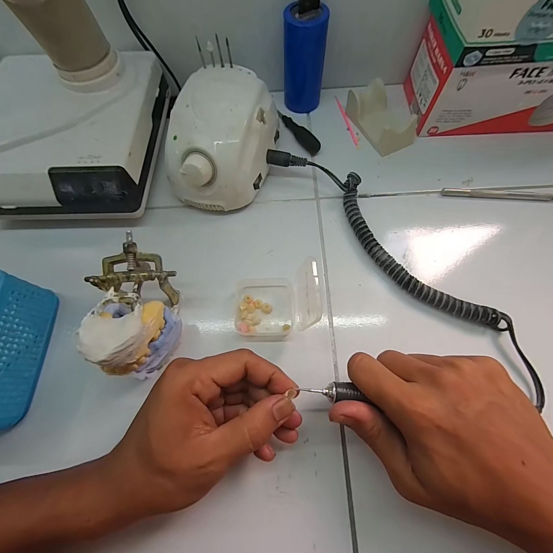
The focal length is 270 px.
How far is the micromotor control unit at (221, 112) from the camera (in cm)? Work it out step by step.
Endpoints: (228, 39), (179, 199)
True size ≈ 18.7 cm
Size in pixels = √((228 - 179)² + (199 - 39)²) = 167 px
Distance = focal length · true size / size in pixels = 270 · 18.7 / 167 = 30.2 cm
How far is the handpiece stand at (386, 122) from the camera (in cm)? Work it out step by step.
Endpoints: (351, 88), (401, 149)
True size ≈ 10.1 cm
Size in pixels = √((401 - 351)² + (149 - 88)²) = 79 px
Distance = focal length · true size / size in pixels = 270 · 10.1 / 79 = 34.5 cm
